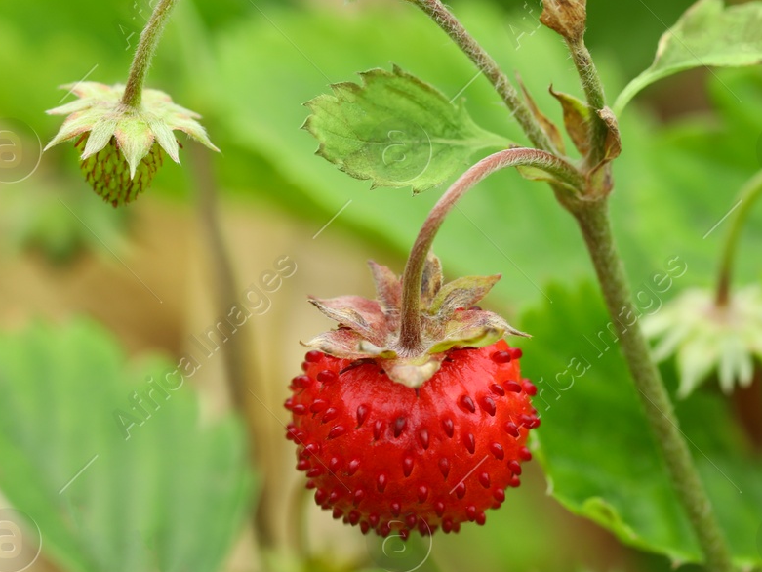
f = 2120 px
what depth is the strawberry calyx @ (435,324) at 115mm
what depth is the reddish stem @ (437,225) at 107mm
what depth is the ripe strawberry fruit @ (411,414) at 113mm
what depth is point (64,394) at 160mm
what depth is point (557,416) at 131mm
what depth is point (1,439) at 156mm
